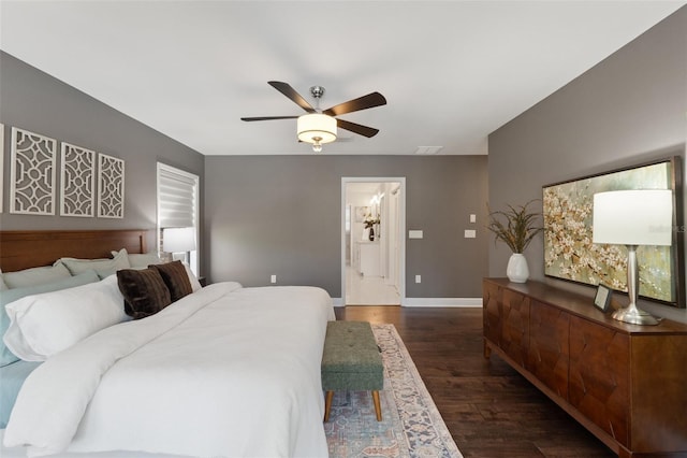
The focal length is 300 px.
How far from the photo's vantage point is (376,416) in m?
2.07

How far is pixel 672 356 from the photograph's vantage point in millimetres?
1488

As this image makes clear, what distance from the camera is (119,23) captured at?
5.71 feet

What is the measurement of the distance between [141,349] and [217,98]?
2195 mm

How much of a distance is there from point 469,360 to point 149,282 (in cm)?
294

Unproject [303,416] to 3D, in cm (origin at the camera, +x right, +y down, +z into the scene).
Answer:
(-18, 86, 136)

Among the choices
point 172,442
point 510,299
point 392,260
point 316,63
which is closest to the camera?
point 172,442

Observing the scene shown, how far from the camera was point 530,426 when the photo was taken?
2010 mm

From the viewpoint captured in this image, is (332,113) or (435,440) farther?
(332,113)

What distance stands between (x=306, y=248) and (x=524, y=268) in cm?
320

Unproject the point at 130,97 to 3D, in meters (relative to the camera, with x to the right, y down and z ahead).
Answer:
(-1.95, -1.20, 2.72)

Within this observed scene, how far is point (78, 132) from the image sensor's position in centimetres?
257

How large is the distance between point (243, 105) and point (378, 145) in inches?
82.1

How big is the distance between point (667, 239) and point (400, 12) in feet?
6.01

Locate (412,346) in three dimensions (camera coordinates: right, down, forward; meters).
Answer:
(0.77, 1.31, 3.31)

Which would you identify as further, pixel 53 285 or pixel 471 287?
pixel 471 287

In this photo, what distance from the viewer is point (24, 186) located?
2115mm

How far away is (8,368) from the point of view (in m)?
1.51

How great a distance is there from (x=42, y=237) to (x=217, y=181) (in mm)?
2915

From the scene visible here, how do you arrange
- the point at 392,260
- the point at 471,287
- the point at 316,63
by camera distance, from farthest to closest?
the point at 392,260 → the point at 471,287 → the point at 316,63

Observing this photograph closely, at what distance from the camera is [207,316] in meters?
2.14

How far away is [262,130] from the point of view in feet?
12.1

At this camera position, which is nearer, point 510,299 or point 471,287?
point 510,299
